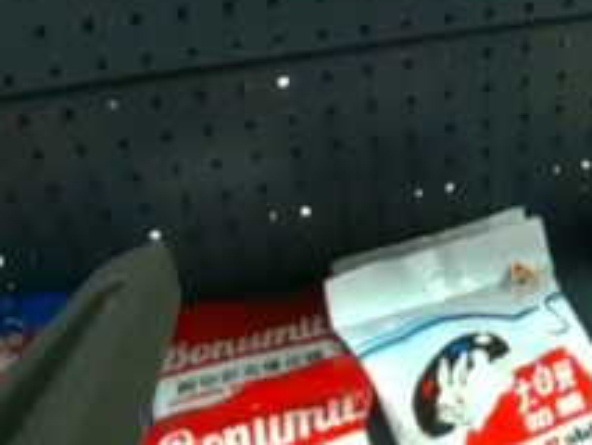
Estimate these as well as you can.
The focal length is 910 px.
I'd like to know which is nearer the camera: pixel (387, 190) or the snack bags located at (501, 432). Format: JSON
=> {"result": "snack bags located at (501, 432)"}
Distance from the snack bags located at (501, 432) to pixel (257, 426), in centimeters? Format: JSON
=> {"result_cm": 13.0}
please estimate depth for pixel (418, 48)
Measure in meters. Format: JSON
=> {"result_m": 0.551}
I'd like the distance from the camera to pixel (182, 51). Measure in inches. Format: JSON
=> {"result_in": 21.2}
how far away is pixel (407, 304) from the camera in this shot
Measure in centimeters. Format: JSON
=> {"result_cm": 53.7}
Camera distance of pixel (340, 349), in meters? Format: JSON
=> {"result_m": 0.549}
